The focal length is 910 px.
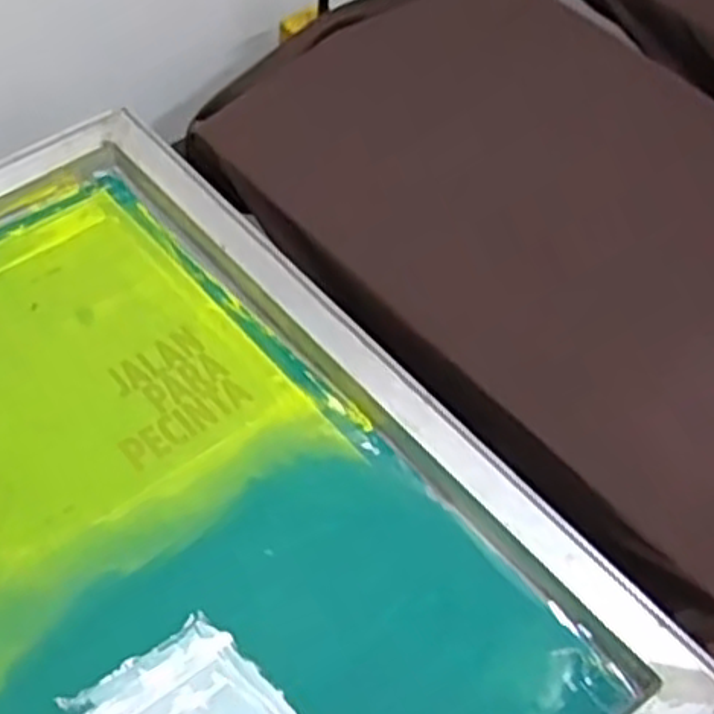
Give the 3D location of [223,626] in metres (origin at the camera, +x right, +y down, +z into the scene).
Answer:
(-0.087, 0.175, 0.567)

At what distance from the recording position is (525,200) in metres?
0.975

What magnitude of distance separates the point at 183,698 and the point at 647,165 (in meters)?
0.646

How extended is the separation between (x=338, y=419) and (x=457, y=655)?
192 millimetres

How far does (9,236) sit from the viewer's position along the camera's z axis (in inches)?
29.42

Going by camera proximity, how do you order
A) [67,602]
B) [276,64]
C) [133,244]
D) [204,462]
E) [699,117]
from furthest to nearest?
[276,64] → [699,117] → [133,244] → [204,462] → [67,602]

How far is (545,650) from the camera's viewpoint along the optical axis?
57.8 cm

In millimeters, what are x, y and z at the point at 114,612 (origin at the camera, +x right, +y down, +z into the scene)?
(-156, 165, 558)

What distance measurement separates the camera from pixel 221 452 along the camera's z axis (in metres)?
0.639

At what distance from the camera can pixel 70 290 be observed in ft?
2.353

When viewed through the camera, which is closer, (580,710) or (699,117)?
(580,710)

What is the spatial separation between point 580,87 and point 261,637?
62.9 cm

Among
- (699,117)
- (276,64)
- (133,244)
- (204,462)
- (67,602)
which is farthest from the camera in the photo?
(276,64)

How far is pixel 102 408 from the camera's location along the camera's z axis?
0.654 m

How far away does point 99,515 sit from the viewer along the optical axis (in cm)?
59.7

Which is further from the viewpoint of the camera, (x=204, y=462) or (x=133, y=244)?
(x=133, y=244)

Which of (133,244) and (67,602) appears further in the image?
(133,244)

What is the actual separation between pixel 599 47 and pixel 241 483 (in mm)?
578

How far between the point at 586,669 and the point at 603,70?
0.588m

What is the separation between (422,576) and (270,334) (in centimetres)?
22.4

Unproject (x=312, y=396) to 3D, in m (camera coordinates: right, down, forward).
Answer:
(-0.035, 0.032, 0.681)

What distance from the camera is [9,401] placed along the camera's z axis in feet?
2.119

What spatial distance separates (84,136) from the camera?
790 millimetres
